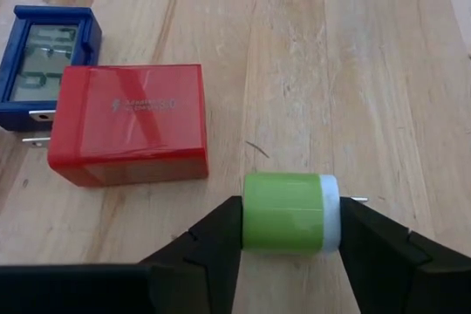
To swap the red charger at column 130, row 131 and the green roll, which way should someone at the camera slide the green roll, right or left?
left
If a box is put right beside the green roll on its right-hand side in the picture, is it horizontally closer to the red charger than the green roll is?
no
